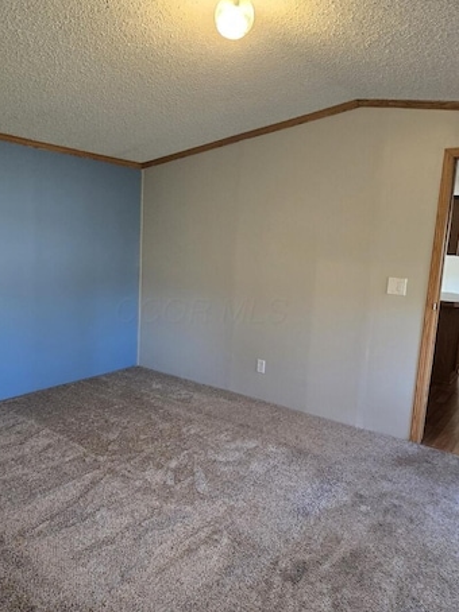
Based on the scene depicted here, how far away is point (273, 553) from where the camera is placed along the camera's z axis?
7.12 ft

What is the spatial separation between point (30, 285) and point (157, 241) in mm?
1400

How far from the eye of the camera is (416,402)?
138 inches

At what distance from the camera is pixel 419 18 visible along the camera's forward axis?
2.11 meters

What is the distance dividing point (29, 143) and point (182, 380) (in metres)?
2.59

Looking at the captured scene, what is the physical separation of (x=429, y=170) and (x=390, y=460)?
6.59 feet

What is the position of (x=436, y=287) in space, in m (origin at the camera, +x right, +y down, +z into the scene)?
(1.44, -0.13, 3.37)

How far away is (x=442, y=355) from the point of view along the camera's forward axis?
4931 mm

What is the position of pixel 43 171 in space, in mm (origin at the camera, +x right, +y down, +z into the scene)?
(-1608, -1155, 3919)

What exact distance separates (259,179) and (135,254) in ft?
5.29

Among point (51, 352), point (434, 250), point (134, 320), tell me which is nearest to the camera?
point (434, 250)

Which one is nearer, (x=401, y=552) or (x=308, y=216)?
(x=401, y=552)

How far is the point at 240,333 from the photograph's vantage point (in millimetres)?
4341

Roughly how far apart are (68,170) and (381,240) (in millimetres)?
2739

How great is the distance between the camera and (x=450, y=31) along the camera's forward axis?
86.7 inches

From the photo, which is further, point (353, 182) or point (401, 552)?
point (353, 182)

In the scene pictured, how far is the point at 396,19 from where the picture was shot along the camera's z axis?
2.15 metres

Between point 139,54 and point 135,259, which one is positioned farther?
point 135,259

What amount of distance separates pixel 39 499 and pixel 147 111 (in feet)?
8.83

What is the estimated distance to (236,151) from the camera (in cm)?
420

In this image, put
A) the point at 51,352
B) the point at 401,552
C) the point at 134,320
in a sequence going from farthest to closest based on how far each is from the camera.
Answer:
the point at 134,320
the point at 51,352
the point at 401,552

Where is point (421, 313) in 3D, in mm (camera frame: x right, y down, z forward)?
(1364, 53, 3443)

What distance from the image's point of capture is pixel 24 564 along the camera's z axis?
1.96 meters
